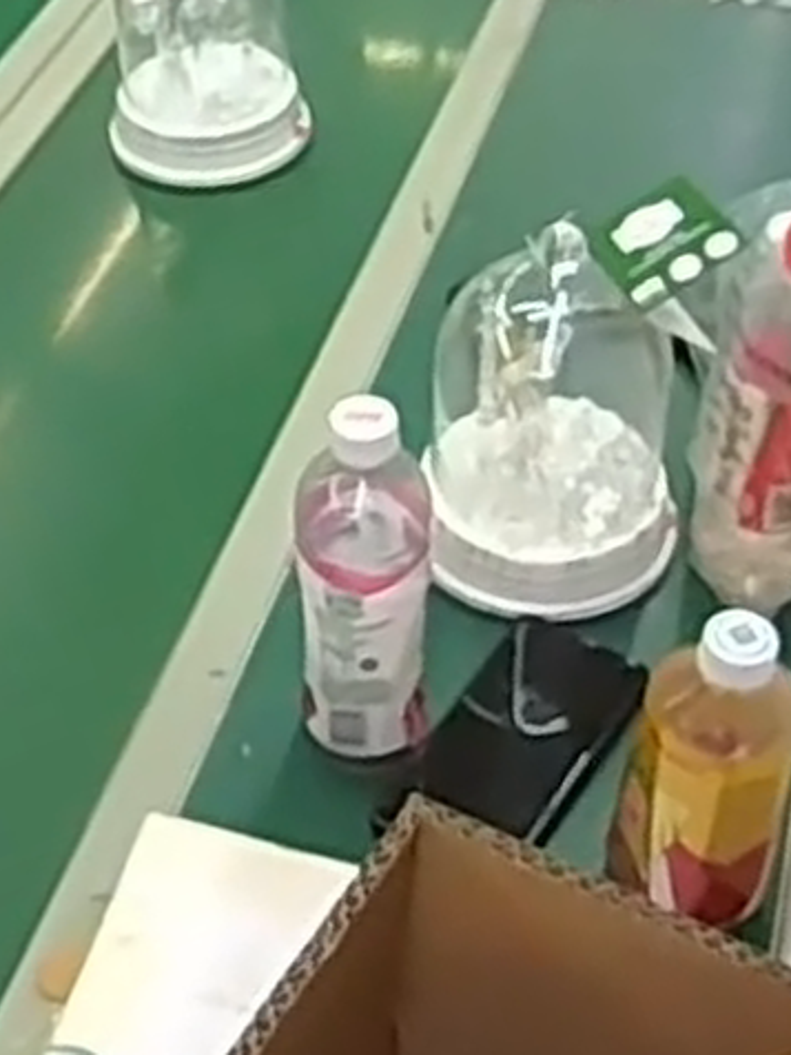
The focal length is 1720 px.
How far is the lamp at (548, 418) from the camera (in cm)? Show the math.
Opposite edges: (553, 220), (566, 621)
Physical size ≈ 21.9 cm
Size in pixels = sqrt((566 - 553)^2 + (621 - 220)^2) = 401 px
Distance from the camera = focal length * physical size / size in pixels = 1720 * 21.9 / 401 = 93.9 cm
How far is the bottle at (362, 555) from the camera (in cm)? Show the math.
Opposite edges: (362, 393), (362, 760)
Physical size ≈ 18.0 cm
Size in pixels = 760 - 393 = 367 px
Distance from the camera = focal length * physical size / size in pixels = 1720 * 18.0 / 367 = 84.4 cm
